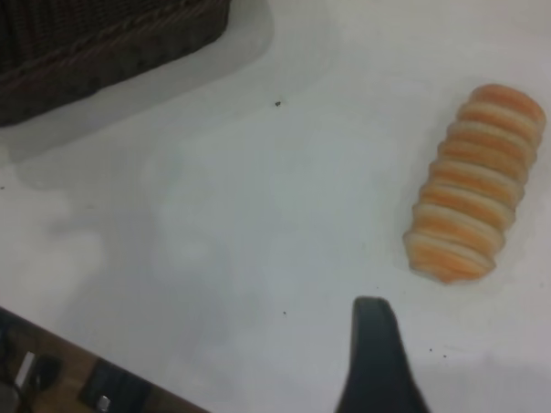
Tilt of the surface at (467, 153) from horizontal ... 21 deg
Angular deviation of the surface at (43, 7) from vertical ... 76 deg
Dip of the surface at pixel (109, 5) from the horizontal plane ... 50 deg
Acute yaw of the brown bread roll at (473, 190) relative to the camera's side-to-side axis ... 65 deg
